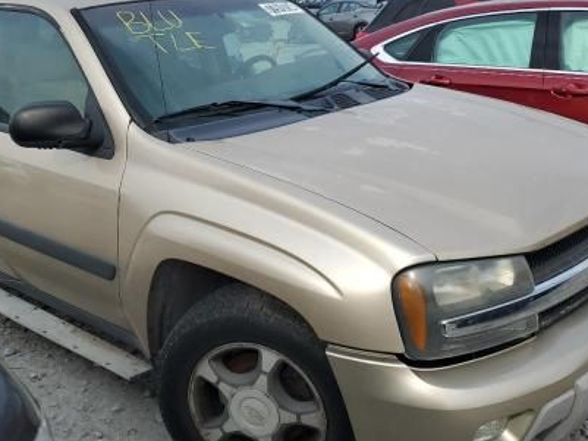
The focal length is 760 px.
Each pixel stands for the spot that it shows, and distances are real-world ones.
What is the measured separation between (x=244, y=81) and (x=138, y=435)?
1.48 meters

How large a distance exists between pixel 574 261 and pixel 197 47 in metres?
1.67

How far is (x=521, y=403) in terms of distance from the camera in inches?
81.7

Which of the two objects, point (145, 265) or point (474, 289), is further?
point (145, 265)

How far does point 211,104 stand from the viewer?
2.88 metres

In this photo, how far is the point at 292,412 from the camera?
7.77 ft

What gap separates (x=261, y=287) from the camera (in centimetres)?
223

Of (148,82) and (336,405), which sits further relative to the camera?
(148,82)

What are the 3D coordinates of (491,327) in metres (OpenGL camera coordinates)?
(0.53, -0.29, -2.10)

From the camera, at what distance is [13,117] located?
2554 millimetres

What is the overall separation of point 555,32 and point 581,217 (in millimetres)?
3073

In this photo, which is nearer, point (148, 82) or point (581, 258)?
point (581, 258)

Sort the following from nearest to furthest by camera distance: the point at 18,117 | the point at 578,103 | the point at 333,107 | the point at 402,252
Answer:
the point at 402,252 → the point at 18,117 → the point at 333,107 → the point at 578,103

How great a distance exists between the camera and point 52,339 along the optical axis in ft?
9.92

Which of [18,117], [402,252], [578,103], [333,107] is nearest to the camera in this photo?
[402,252]

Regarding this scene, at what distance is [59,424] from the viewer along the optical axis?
3045 mm

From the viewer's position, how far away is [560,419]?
2217mm

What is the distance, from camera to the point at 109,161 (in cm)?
269

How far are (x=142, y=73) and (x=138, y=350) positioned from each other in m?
1.07

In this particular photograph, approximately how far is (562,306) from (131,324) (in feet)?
4.87

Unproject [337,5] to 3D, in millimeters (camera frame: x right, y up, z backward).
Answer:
(1305, 6425, -22506)

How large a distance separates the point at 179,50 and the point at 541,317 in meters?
1.70

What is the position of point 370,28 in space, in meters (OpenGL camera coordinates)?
(0.73, 1.85, -7.29)
